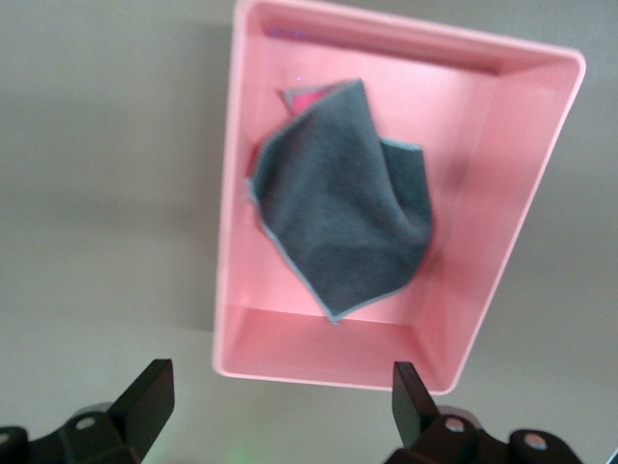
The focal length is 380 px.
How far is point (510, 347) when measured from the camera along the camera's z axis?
0.487m

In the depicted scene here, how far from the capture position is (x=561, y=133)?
1.234 feet

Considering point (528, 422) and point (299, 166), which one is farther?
point (528, 422)

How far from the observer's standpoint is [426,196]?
0.396m

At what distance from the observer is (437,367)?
401 mm

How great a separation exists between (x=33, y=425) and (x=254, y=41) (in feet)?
1.911

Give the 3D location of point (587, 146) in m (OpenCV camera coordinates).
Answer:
(0.285, -0.090, 0.382)

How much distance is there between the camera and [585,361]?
19.75 inches

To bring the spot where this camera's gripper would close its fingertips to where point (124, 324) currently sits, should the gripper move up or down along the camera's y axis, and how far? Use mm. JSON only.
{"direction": "down", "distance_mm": 50}

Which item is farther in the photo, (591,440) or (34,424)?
(591,440)

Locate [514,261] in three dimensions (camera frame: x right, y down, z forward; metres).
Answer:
(0.238, 0.033, 0.435)

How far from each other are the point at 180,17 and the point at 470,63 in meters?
0.263

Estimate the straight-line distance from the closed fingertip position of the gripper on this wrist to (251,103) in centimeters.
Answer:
23.7

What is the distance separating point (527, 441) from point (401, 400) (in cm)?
4.5

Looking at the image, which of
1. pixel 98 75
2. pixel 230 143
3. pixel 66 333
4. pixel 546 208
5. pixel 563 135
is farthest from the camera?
pixel 66 333

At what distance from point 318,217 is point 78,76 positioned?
0.261 metres

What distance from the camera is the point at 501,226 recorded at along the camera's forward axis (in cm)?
33.6

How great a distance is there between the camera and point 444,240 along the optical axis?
16.72 inches

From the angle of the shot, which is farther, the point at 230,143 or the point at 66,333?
the point at 66,333

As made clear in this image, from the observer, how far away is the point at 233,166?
27.7 centimetres

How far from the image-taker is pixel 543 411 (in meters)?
0.539

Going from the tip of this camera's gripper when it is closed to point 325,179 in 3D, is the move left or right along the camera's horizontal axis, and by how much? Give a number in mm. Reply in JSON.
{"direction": "right", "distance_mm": 25}

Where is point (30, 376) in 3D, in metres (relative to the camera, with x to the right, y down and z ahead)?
(-0.363, 0.184, 0.478)

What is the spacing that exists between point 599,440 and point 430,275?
0.420 m

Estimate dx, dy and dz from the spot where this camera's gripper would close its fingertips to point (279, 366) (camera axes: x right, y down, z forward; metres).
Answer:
(-0.021, 0.073, 0.209)

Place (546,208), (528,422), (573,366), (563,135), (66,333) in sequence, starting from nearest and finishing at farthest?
(563,135)
(546,208)
(66,333)
(573,366)
(528,422)

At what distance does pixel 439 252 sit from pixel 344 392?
235 mm
